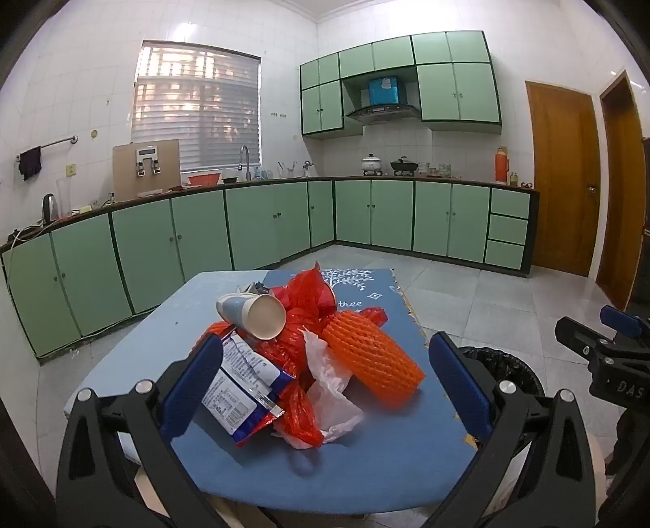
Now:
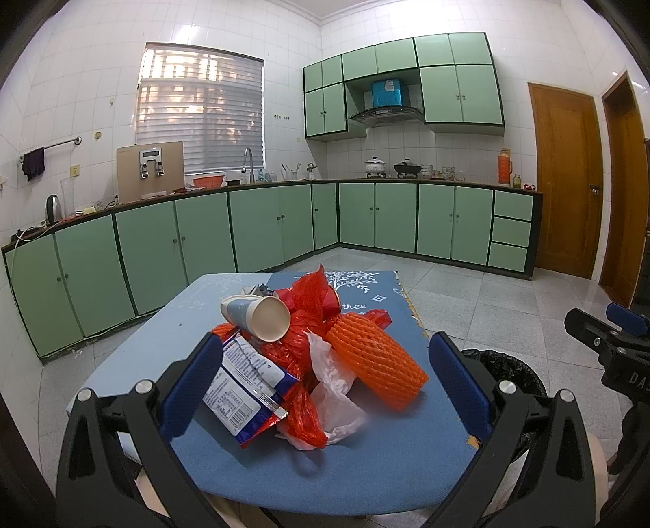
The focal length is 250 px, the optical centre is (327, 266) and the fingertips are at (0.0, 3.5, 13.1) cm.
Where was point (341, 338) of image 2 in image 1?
[337, 336]
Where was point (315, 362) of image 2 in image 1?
[311, 361]
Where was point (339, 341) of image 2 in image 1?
[335, 339]
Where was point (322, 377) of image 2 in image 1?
[318, 375]
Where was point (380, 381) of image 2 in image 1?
[376, 379]
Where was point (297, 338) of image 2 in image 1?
[293, 336]
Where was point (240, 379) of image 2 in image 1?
[236, 378]
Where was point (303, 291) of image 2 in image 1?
[298, 288]
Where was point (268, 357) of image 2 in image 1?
[264, 355]
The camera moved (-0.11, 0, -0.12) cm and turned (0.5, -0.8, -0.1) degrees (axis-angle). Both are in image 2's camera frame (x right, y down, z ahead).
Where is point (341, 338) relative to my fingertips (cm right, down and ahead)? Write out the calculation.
Match in image 1: (337, 336)
Lens distortion: small
With the camera's turn undone = (337, 336) rotated by (-0.5, 0.8, 0.1) degrees = (340, 338)
Parallax in x = 340 - 341 = -1 px, too small to triangulate
Depth by eye ≈ 27.8 cm
Right of the camera ≈ 1.6 cm
Down from the camera ≈ 8.3 cm
From the fingertips = (right, down, depth) - fingertips = (1.6, 8.3, 27.8) - (0.0, 3.5, 13.1) = (1.6, 4.8, 14.7) cm
Is that point where the fingertips would close? no
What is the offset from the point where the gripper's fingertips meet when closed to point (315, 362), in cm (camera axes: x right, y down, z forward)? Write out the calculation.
Match in image 1: (311, 361)
Lens distortion: small
With the camera's turn undone = (311, 361) rotated by (-0.5, 0.8, 0.1) degrees = (314, 363)
Parallax in x = 314 - 315 = -1 px, too small to triangulate
Depth by eye ≈ 23.2 cm
Right of the camera ≈ -1.1 cm
Down from the camera ≈ 9.5 cm
From the fingertips = (right, down, depth) - fingertips = (-1.1, 9.5, 23.2) - (0.0, 3.5, 13.1) = (-1.1, 6.0, 10.1) cm
Is that point where the fingertips would close? no
